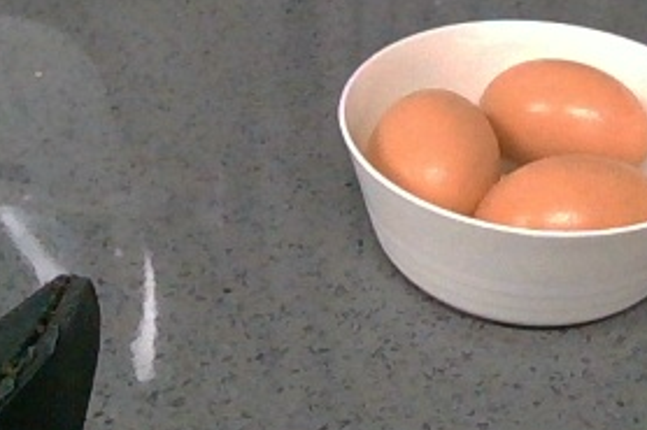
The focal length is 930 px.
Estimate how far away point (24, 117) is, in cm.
35.6
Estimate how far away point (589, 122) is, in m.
0.289
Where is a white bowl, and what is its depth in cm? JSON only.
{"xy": [517, 275], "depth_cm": 24.0}
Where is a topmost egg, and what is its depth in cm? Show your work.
Pixel: (550, 105)
Edge pixels: (485, 109), (645, 112)
Size in the image = √((645 - 485)² + (112 - 109)²) = 160 px
Real size ≈ 5.1 cm
Distance = focal length · real size / size in the image = 930 · 5.1 / 160 = 29.6 cm
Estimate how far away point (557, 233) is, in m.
0.227
